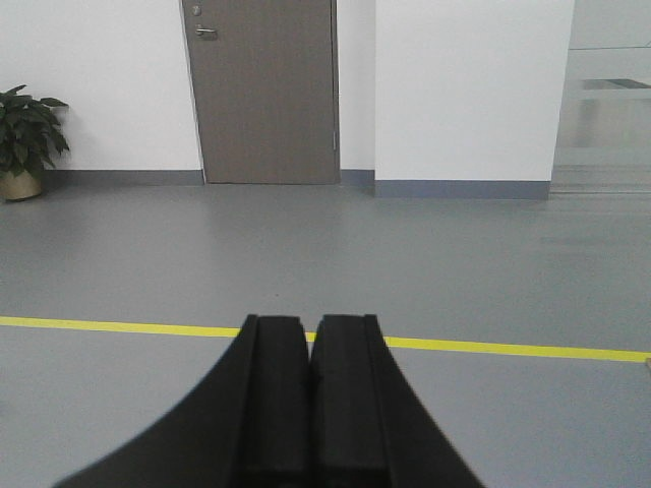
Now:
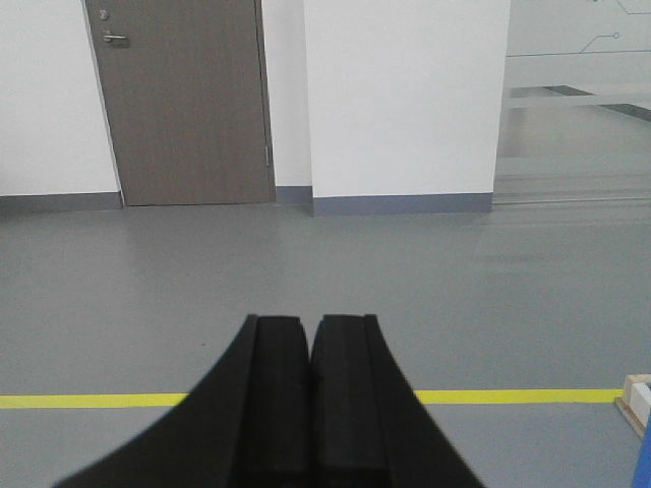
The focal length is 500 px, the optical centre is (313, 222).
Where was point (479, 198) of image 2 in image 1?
[536, 186]
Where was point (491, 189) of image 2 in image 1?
[549, 178]
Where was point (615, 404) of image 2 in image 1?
[646, 363]
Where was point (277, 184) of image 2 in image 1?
[342, 167]
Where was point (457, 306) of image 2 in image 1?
[506, 278]
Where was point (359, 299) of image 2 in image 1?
[415, 268]
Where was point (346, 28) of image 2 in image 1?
[414, 23]
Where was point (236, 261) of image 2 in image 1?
[305, 233]
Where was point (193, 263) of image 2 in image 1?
[267, 233]
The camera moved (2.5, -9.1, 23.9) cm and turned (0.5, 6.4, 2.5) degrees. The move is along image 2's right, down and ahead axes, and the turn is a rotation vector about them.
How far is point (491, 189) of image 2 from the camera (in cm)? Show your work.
Match in image 1: (549, 178)
Lens distortion: small
With the camera's turn undone = (549, 178) rotated by (-0.5, -6.4, -2.5) degrees = (482, 176)
Disparity in y = 176 − 189 = -13 px
Pixels from centre = 176 − 222 = -46 px
Depth = (focal length × move down − pixels from centre × move ahead) ÷ disparity = (500 × (-9.1) − (-46) × 23.9) ÷ (-13) = (-4550 − (-1099.4)) ÷ (-13) = -3450.6 ÷ (-13) = 265.4 cm
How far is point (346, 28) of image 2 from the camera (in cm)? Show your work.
Match in image 1: (414, 23)
Lens distortion: small
With the camera's turn undone = (414, 23) rotated by (-0.5, -6.4, -2.5) degrees = (348, 28)
Disparity in x = 348 − 346 = 2 px, too small to triangulate
Depth ≈ 237.5 cm
